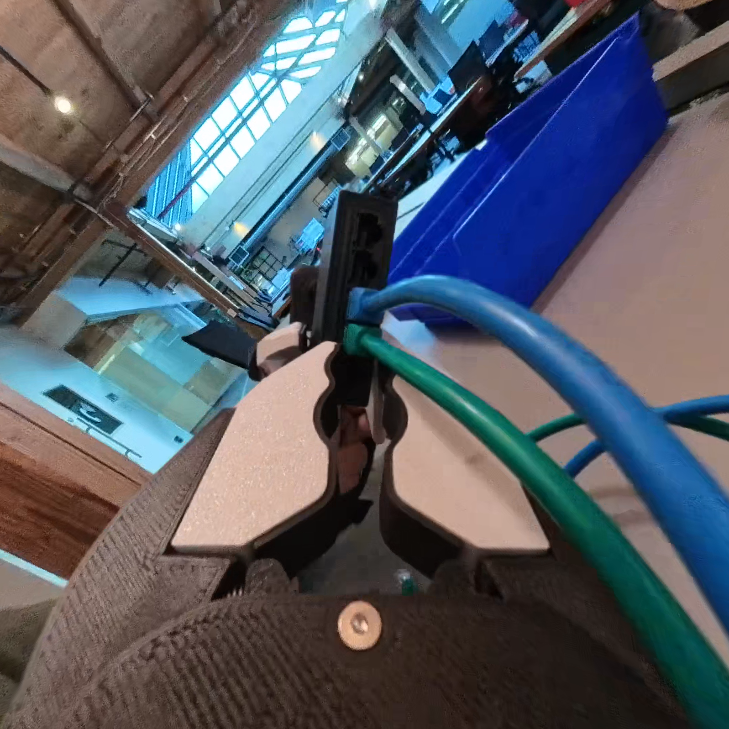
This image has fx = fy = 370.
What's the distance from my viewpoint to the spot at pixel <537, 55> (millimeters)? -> 1739 mm
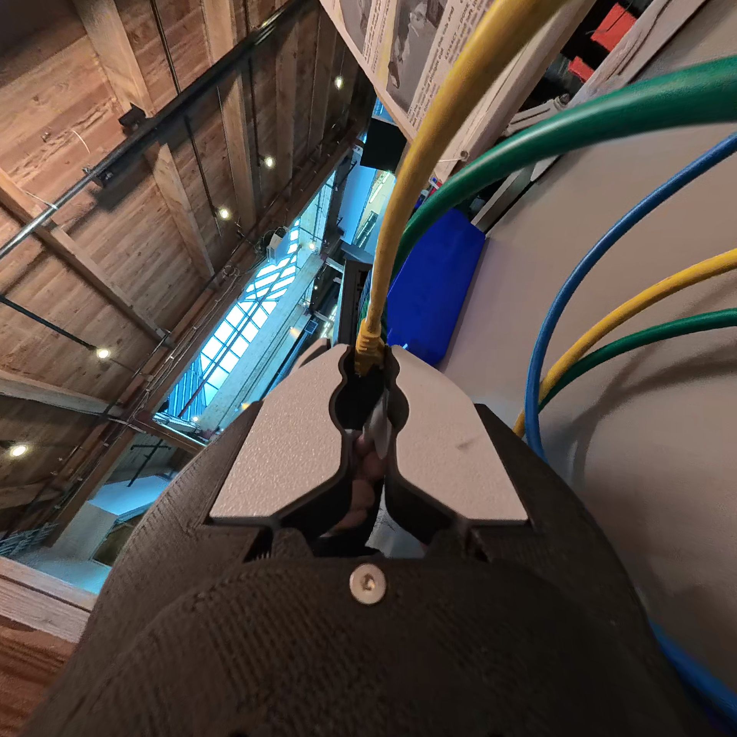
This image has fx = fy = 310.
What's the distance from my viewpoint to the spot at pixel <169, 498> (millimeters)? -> 67 mm
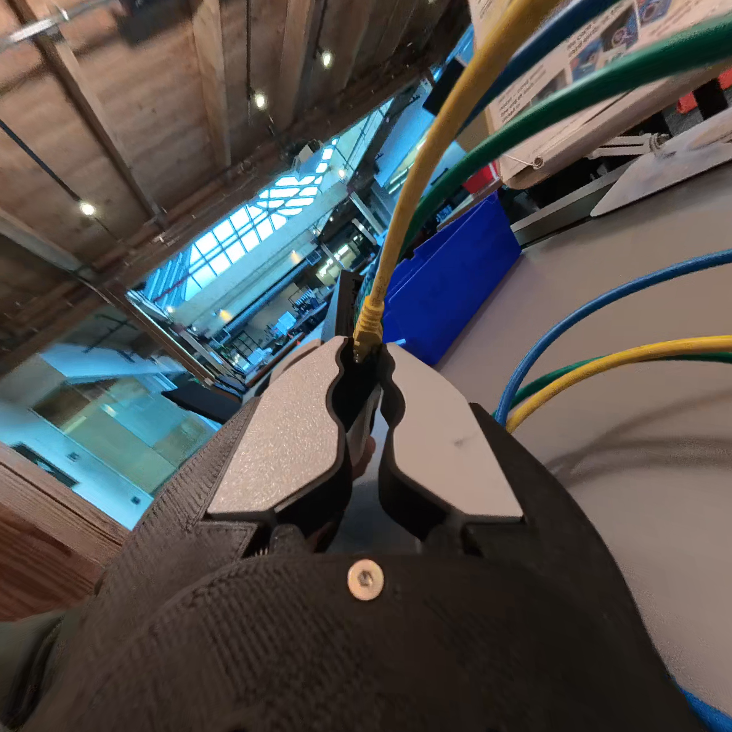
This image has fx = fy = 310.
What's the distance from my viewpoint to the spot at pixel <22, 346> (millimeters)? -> 4079 mm
